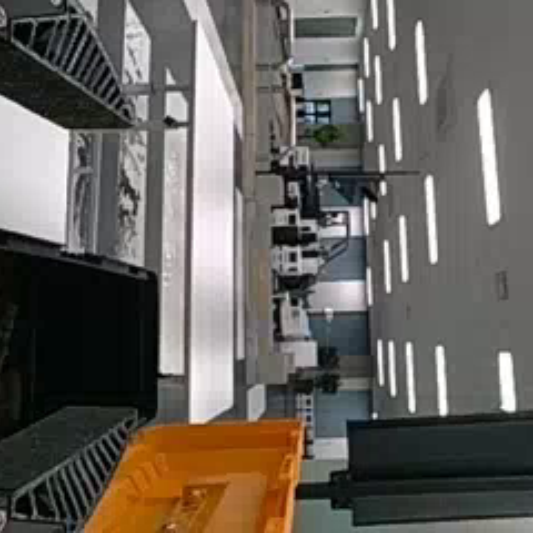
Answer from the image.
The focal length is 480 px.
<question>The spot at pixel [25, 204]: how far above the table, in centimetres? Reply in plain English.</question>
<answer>Its height is 0.0 cm.</answer>
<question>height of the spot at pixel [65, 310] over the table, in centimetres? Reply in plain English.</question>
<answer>Its height is 3.6 cm.</answer>
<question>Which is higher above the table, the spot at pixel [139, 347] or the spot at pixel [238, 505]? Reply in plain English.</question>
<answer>The spot at pixel [238, 505] is higher.</answer>
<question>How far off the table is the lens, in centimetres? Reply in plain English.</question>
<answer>The camera is at 34.1 cm.</answer>
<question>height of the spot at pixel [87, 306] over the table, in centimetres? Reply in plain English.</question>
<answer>Its height is 6.1 cm.</answer>
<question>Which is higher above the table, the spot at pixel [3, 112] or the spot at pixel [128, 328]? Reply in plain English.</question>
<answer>The spot at pixel [128, 328] is higher.</answer>
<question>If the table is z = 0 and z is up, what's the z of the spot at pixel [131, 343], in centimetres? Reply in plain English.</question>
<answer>Its height is 10.9 cm.</answer>
